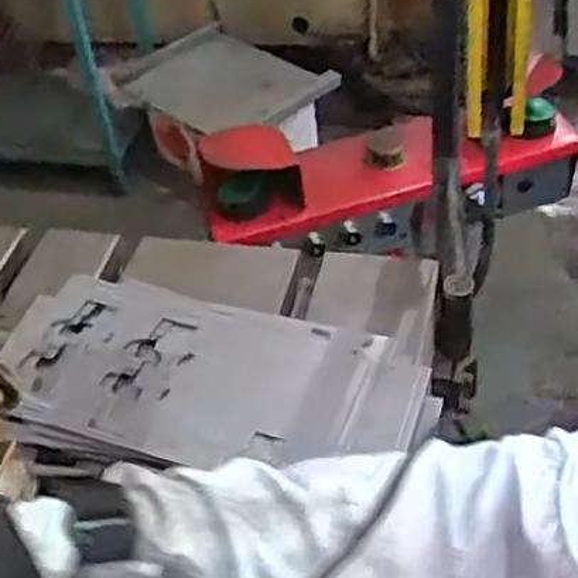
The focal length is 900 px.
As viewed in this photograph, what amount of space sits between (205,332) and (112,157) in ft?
7.370

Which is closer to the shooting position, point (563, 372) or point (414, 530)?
point (414, 530)

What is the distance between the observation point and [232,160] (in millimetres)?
1225

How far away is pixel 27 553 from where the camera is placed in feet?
1.072

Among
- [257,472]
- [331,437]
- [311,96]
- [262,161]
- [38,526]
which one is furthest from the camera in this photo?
[311,96]

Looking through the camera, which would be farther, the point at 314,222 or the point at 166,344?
the point at 314,222

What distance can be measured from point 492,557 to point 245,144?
0.935 m

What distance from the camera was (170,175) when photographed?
2872mm

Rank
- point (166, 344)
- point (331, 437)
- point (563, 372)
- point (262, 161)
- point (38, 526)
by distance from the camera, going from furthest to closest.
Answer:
point (563, 372) → point (262, 161) → point (166, 344) → point (331, 437) → point (38, 526)

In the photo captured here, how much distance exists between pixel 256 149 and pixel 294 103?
1584mm

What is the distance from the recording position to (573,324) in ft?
6.507

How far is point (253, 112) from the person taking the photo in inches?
111.97

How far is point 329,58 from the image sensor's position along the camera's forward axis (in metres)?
2.862

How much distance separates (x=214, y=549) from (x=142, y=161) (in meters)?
2.605

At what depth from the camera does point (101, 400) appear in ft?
2.194

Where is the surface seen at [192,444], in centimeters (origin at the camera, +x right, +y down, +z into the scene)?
(-6.5, 10.5, 61.9)

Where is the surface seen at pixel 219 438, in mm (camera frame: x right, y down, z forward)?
(-47, 102, 622)

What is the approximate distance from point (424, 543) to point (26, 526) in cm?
15.3

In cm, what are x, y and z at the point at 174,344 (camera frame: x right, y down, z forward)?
(-8.6, 4.2, 68.9)

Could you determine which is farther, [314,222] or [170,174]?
[170,174]

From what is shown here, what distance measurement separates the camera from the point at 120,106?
2804mm

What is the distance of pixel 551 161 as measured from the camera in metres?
1.361

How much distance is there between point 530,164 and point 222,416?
0.882m
